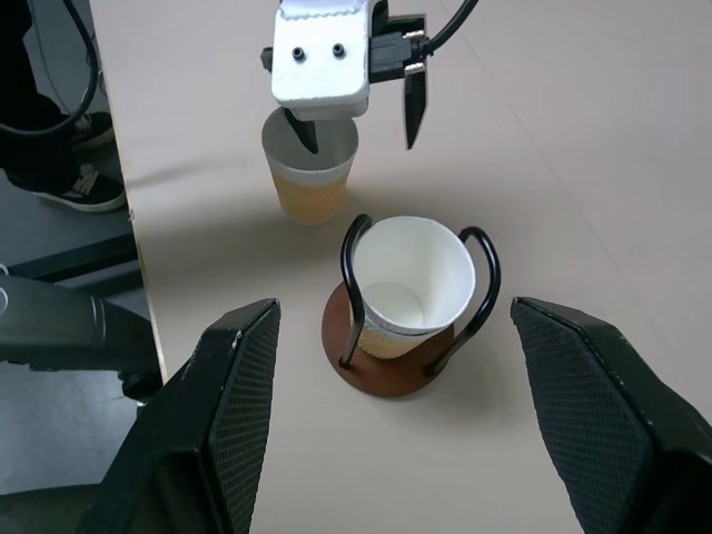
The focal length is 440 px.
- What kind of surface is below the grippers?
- It is a plain, light-coloured tabletop.
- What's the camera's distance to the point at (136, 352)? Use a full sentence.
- The picture puts the point at (136, 352) at a depth of 23.1 in.
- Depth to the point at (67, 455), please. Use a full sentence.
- Looking through the camera, the point at (67, 455) is about 37.3 in away.
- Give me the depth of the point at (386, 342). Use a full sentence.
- The point at (386, 342) has a depth from the camera of 11.0 in.
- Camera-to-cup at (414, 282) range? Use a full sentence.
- From where the picture was taken, the cup at (414, 282) is about 12.7 in away.
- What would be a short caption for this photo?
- Robot grippers working at a table
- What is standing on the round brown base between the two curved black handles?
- A paper cup
